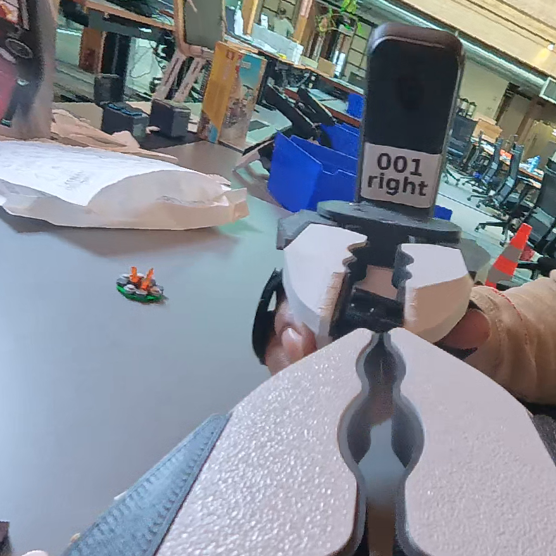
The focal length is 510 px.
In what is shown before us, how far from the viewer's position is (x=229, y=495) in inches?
3.03

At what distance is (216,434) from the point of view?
0.301ft

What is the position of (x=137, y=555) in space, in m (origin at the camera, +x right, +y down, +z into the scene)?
(-0.019, 0.039, 0.069)

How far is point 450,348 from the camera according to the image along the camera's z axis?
22.4 centimetres

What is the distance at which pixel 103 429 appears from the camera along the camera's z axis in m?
0.277

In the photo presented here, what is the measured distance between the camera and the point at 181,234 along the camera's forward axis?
56.3 cm

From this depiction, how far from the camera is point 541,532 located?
2.42 inches

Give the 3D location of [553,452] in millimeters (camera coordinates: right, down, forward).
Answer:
(47, 30, 76)

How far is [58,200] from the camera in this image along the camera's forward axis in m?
0.474

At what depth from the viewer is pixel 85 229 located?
0.504 m

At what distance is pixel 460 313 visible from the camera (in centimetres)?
17.0
